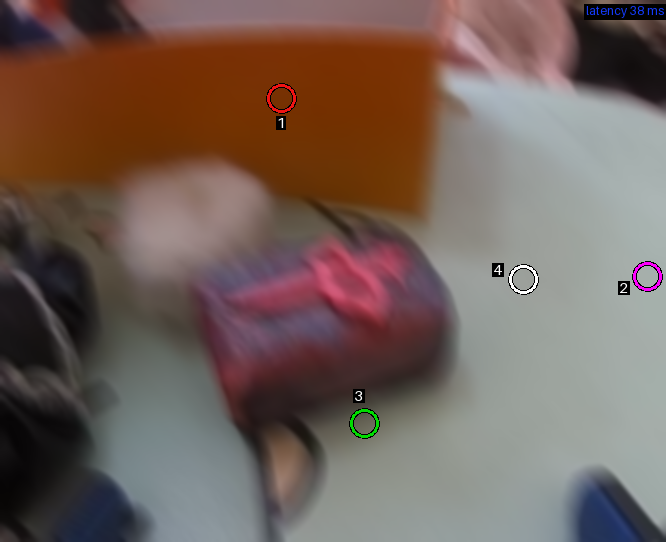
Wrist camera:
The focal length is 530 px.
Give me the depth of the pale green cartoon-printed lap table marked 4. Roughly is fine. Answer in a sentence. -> The estimated depth of the pale green cartoon-printed lap table marked 4 from the camera is 17 cm.
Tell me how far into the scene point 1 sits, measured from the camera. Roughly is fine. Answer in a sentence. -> Point 1 appears at a camera distance of 16 cm.
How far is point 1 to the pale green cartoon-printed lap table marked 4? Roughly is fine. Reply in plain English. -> Straight-line distance, point 1 to the pale green cartoon-printed lap table marked 4: 10 cm.
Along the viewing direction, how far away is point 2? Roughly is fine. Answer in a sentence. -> Point 2 appears at a camera distance of 17 cm.
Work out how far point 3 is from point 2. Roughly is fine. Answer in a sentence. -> The real-world distance between point 3 and point 2 is approximately 12 cm.
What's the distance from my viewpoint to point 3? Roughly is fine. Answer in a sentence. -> The camera sees point 3 at a depth of 13 cm.
